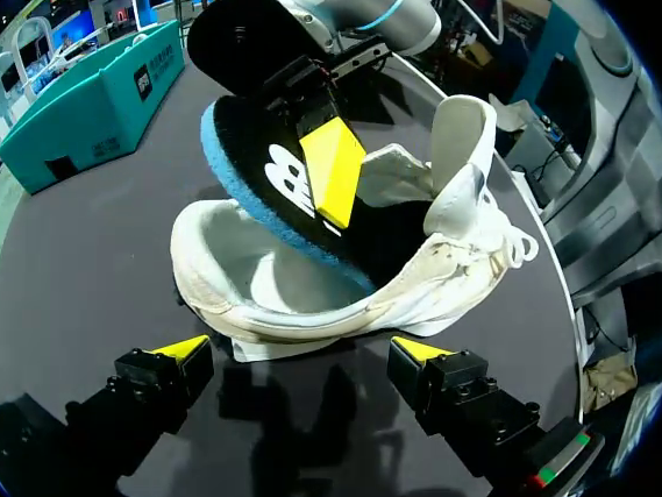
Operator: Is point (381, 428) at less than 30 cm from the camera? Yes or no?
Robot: yes
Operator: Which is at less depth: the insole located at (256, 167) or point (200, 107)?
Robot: the insole located at (256, 167)
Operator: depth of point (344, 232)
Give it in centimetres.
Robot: 9.9 cm
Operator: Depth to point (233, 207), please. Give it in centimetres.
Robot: 11.2 cm
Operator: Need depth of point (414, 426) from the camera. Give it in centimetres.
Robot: 15.6 cm
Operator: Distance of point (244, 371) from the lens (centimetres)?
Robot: 16.0 cm
